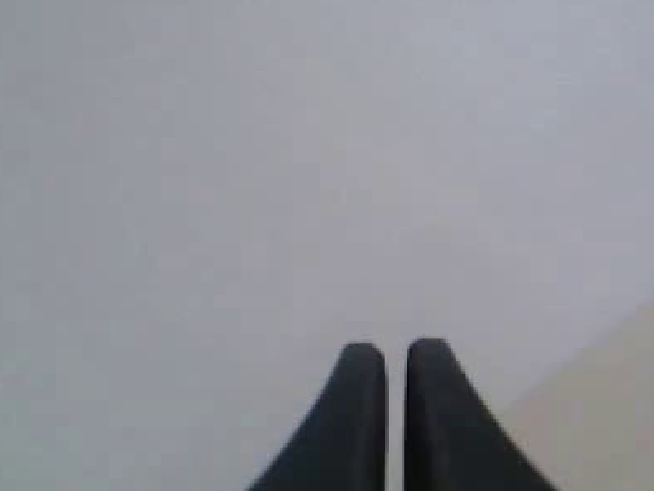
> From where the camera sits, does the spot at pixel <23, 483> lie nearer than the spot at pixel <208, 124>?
no
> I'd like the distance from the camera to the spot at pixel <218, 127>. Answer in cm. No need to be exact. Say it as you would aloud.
sixty-seven centimetres
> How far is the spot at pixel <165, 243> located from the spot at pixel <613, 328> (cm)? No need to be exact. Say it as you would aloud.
thirty-nine centimetres
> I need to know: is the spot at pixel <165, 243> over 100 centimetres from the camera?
no
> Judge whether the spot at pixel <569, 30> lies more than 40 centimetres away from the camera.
yes
